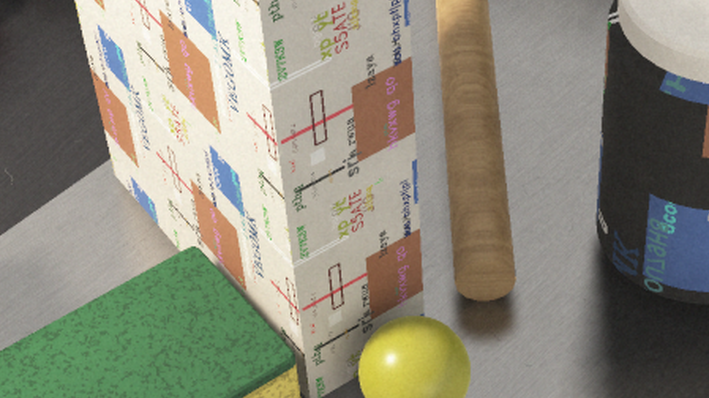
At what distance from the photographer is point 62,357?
650 mm

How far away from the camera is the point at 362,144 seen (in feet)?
1.955

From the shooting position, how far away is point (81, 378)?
0.643 m

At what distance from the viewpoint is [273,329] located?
66.9 centimetres

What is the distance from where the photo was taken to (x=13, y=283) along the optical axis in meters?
0.727

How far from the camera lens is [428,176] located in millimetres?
755

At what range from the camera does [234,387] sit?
635 mm
